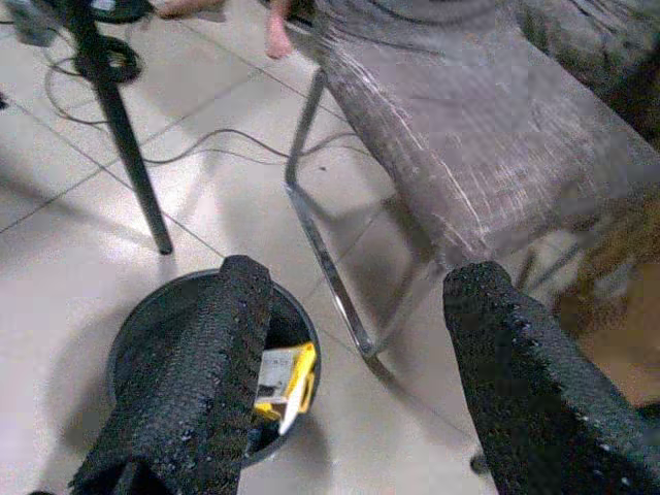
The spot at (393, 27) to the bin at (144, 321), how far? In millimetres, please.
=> 532 mm.
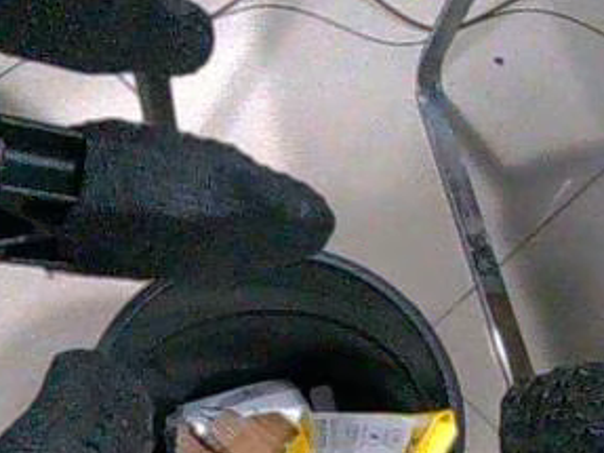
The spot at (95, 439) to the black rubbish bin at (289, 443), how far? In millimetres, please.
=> 575 mm.
